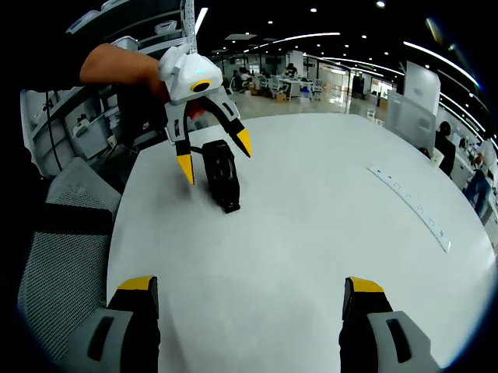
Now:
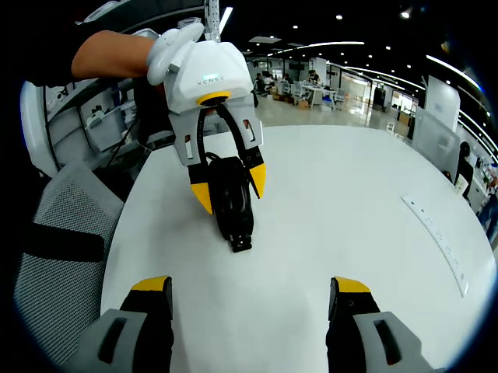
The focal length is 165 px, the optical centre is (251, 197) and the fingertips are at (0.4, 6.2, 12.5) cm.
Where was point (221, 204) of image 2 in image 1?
[213, 172]
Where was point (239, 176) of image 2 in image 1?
[225, 152]
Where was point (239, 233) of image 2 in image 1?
[229, 198]
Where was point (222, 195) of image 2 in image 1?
[214, 163]
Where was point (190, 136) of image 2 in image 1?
[178, 120]
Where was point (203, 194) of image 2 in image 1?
[188, 166]
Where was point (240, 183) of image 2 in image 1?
[227, 157]
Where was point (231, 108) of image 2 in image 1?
[212, 96]
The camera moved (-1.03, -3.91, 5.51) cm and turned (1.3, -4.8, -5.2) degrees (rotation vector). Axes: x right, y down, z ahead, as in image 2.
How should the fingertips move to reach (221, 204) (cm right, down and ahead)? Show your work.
Match in image 1: (213, 172)
Lens distortion: small
Corrected for the turn = (213, 172) rotated by (-1.3, 4.8, 5.2) degrees = (230, 174)
Disparity in y = 174 - 204 = -30 px
Pixels from centre = 174 - 197 = -23 px
Depth = (focal length · move down - pixels from centre · move ahead) / disparity = (165 · (-3.91) - (-23) · 5.51) / (-30) = (-645.15 - (-126.73)) / (-30) = -518.42 / (-30) = 17.3 cm
Right of the camera = (x - centre x) · depth / focal length = (221 - 251) · 17.3 / 165 = -3.1 cm
Down from the camera = (y - centre y) · depth / focal length = (204 - 197) · 17.3 / 165 = 0.7 cm
From the fingertips = (right, down, depth) - fingertips = (-3.1, 0.7, 17.3) - (0.4, 6.2, 12.5) = (-3.5, -5.5, 4.8) cm
Between the fingers? no
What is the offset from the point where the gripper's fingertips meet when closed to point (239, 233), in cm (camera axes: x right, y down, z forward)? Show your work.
Match in image 1: (229, 198)
Lens distortion: small
Corrected for the turn = (229, 198) rotated by (-1.3, 4.8, 5.2) degrees = (243, 200)
Disparity in y = 200 - 233 = -33 px
Pixels from centre = 200 - 197 = 3 px
Depth = (focal length · move down - pixels from centre · move ahead) / disparity = (165 · (-3.91) - 3 · 5.51) / (-33) = (-645.15 - 16.53) / (-33) = -661.68 / (-33) = 20.1 cm
Right of the camera = (x - centre x) · depth / focal length = (239 - 251) · 20.1 / 165 = -1.5 cm
Down from the camera = (y - centre y) · depth / focal length = (233 - 197) · 20.1 / 165 = 4.4 cm
From the fingertips = (right, down, depth) - fingertips = (-1.5, 4.4, 20.1) - (0.4, 6.2, 12.5) = (-1.9, -1.8, 7.6) cm
Between the fingers? no
